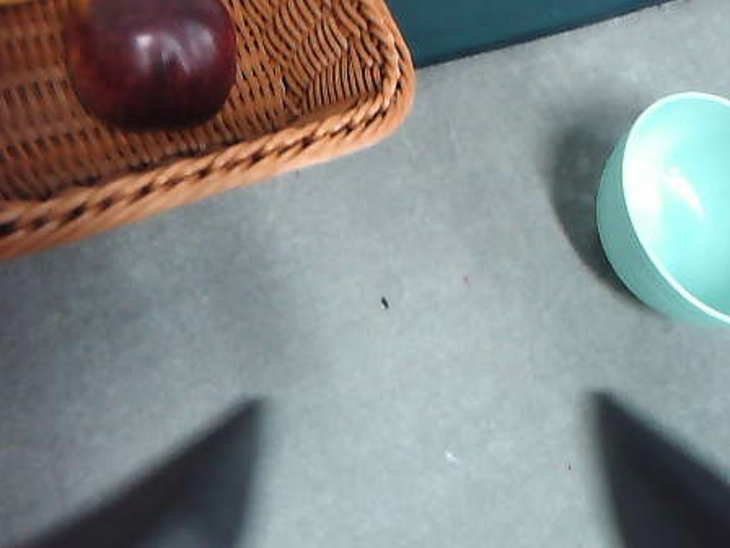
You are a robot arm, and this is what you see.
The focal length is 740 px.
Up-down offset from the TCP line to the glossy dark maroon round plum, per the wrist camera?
Up by 4.1 cm
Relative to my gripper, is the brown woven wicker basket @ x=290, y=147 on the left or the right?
Left
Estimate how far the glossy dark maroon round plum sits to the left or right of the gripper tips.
Left by 10.0 cm
